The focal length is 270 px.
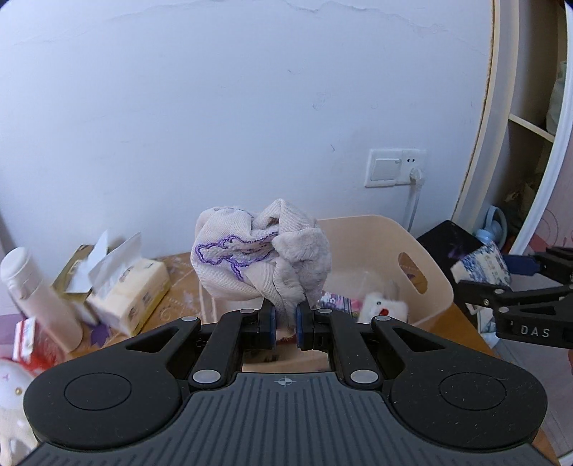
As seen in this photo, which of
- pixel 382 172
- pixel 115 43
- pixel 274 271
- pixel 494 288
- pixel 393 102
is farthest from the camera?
pixel 382 172

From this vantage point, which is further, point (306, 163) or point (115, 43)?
point (306, 163)

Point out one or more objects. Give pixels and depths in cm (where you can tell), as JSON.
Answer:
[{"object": "open tissue box", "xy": [125, 290], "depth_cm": 33.3}, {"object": "bundled grey-beige cloth", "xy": [258, 262], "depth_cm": 12.2}, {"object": "white bottle", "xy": [36, 290]}, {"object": "tissue pack", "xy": [480, 269], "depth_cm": 17.7}, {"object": "beige bin", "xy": [426, 258], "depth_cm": 33.7}]

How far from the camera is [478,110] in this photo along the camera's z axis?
0.535 m

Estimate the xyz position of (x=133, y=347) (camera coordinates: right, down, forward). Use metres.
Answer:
(-0.050, 0.037, 0.072)

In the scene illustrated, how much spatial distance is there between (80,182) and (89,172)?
0.028m

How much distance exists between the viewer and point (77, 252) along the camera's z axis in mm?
389

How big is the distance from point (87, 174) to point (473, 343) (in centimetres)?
70.2

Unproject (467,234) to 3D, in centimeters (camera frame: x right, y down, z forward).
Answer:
(55.1, 0.1, 67.8)

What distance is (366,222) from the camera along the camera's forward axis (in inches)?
16.26

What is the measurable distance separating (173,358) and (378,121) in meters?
0.530

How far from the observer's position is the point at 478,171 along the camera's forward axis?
2.114 feet

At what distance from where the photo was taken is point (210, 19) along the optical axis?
0.284m

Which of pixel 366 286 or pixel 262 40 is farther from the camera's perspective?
pixel 366 286

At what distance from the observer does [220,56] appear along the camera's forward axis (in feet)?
1.070

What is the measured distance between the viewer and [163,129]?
1.195 feet

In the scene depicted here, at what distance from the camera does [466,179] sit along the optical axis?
2.195 ft

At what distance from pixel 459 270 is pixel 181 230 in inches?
17.70
